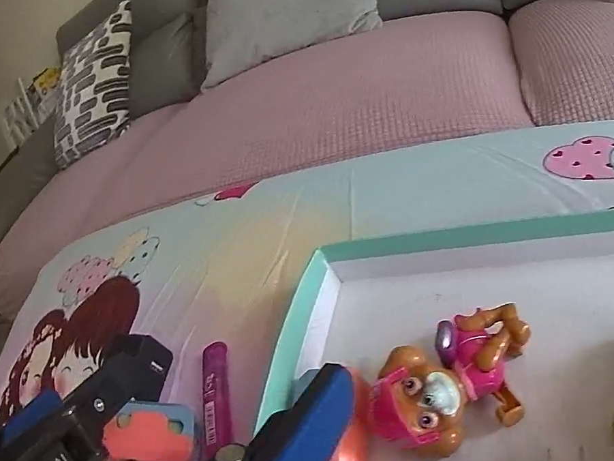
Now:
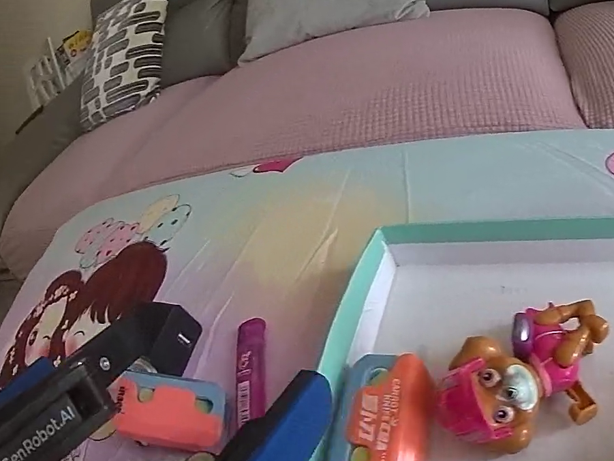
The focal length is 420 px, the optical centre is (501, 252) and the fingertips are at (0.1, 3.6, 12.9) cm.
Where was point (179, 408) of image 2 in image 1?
[155, 431]
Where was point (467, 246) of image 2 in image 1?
[402, 258]
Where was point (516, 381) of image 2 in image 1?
[435, 388]
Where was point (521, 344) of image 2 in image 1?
[444, 351]
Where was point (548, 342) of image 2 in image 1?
[470, 348]
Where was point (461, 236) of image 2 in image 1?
[394, 249]
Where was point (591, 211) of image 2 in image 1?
[526, 212]
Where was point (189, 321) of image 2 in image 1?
[160, 349]
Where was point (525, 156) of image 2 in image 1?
[465, 162]
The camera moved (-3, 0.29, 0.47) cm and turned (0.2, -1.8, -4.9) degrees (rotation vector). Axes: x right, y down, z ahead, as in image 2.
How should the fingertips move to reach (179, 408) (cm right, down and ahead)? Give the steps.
Match in image 1: (155, 431)
Lens distortion: too large to triangulate
Depth ~ 15.9 cm
Right of the camera ~ -16.7 cm
Down from the camera ~ 8.1 cm
Offset = (right, down, depth) - fingertips = (-16.7, 8.1, 15.9) - (0.1, 3.6, 12.9) = (-16.8, 4.5, 3.0) cm
Would the fingertips close on that exact spot? no
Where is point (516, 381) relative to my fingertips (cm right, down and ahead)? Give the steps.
Match in image 1: (435, 388)
Lens distortion: small
Without the rotation = (435, 388) rotated by (-0.2, 1.8, 4.9) degrees = (437, 383)
Shift in x = 437 - 516 = -79 px
Pixels from centre = 437 - 501 = -64 px
Depth = (focal length * move right - pixels from centre * move ahead) / shift = (420 * (-3) - (-64) * 0.47) / (-79) = (-1260 - (-30.08)) / (-79) = -1229.92 / (-79) = 15.6 cm
Right of the camera ~ 0.6 cm
Down from the camera ~ 5.0 cm
Offset = (right, down, depth) - fingertips = (0.6, 5.0, 15.6) - (0.1, 3.6, 12.9) = (0.5, 1.4, 2.7) cm
Would the fingertips close on that exact spot? no
